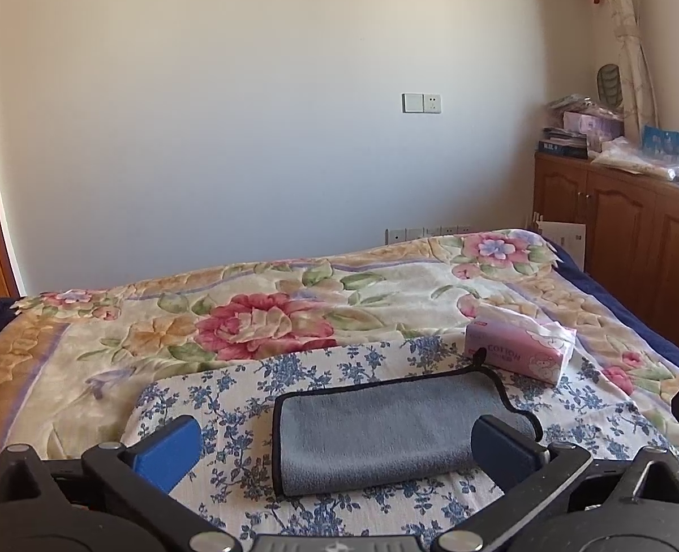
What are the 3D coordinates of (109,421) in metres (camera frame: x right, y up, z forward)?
(-0.337, -0.204, 0.521)

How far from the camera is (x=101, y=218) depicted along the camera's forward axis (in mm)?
1587

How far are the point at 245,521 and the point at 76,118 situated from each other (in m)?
1.721

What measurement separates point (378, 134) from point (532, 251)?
898mm

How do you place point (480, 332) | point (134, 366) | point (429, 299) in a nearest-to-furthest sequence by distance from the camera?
1. point (480, 332)
2. point (134, 366)
3. point (429, 299)

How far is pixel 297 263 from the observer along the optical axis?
3.365 ft

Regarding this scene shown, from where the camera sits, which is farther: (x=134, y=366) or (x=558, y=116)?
(x=558, y=116)

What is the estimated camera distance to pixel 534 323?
0.526m

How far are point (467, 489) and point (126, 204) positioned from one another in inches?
65.97

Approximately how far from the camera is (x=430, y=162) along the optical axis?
1754mm

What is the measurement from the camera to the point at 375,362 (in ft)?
2.011

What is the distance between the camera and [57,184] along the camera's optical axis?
1.491 metres

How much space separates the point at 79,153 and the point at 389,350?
1.570 metres

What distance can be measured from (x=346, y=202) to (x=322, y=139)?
0.285 m

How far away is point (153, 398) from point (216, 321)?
271 mm

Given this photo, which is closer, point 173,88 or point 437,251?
point 437,251

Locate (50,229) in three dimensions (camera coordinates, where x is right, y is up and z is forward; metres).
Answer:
(-1.280, 0.242, 1.550)

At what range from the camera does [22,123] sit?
4.437 feet

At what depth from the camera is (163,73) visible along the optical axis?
1436mm

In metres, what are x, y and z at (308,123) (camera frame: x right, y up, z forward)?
(-0.125, 0.616, 1.620)

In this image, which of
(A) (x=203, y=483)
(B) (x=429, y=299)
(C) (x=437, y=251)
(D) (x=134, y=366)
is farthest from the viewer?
(C) (x=437, y=251)

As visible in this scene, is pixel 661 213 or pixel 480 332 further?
pixel 661 213

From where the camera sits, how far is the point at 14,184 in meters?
1.436
